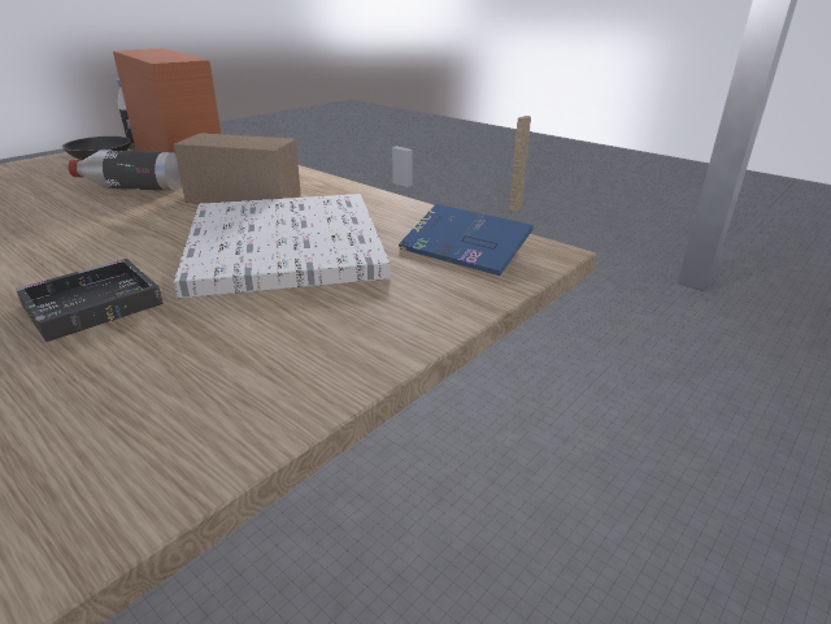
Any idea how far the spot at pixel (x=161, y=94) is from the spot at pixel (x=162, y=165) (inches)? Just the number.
5
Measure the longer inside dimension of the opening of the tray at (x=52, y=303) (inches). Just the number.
4
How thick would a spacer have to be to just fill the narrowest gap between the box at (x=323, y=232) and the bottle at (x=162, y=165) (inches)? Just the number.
5
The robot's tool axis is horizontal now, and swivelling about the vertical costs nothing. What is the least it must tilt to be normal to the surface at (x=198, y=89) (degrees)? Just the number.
0
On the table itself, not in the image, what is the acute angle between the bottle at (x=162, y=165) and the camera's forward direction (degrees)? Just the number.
85
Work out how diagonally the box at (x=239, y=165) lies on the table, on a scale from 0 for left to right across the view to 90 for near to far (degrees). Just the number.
12
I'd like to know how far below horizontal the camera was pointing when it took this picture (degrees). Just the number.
30
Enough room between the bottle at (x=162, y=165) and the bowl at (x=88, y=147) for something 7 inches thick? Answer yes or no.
No.
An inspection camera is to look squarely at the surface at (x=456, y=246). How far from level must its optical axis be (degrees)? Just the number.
74
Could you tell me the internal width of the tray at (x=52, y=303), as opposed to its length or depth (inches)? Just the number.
3
